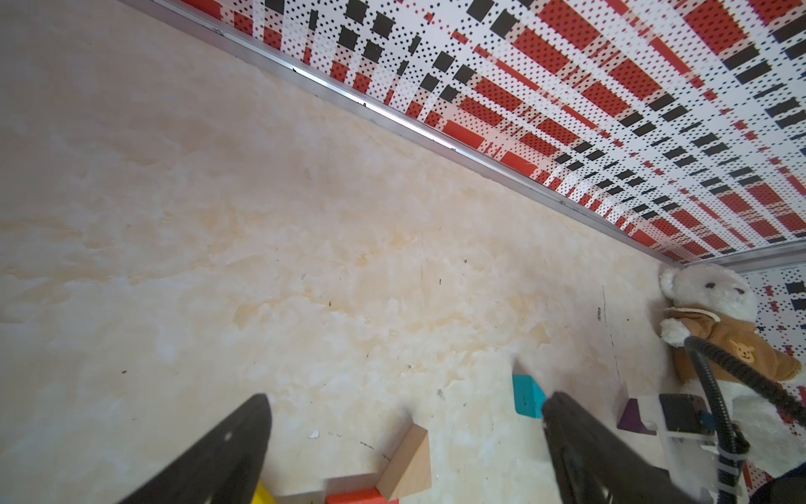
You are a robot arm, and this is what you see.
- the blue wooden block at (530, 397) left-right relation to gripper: right
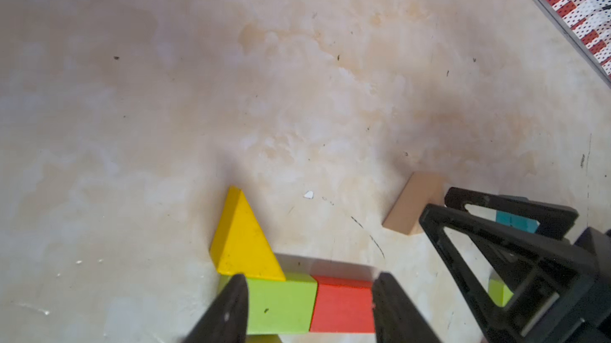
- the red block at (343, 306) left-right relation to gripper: right
